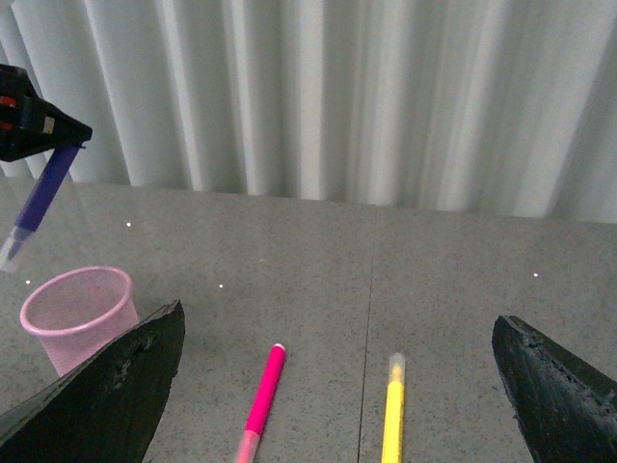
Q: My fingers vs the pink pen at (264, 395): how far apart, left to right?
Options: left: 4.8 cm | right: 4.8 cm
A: left: 4.8 cm
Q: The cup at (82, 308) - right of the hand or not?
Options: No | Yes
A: No
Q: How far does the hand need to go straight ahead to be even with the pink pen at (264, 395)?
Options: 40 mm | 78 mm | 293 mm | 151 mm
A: 151 mm
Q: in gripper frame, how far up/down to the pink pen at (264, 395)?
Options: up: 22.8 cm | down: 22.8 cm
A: down: 22.8 cm
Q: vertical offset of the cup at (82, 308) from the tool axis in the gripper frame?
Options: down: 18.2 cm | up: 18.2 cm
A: down: 18.2 cm
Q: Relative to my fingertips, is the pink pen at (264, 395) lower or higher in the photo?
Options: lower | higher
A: lower
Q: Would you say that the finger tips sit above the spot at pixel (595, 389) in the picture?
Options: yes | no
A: yes
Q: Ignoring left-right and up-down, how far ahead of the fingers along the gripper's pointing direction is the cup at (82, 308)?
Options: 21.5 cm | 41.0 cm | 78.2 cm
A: 21.5 cm
